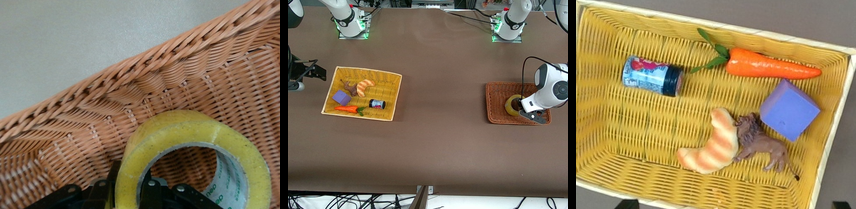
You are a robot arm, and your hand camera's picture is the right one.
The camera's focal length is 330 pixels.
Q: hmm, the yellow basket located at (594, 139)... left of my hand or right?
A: Left
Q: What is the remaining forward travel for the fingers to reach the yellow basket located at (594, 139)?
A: ~14.3 in
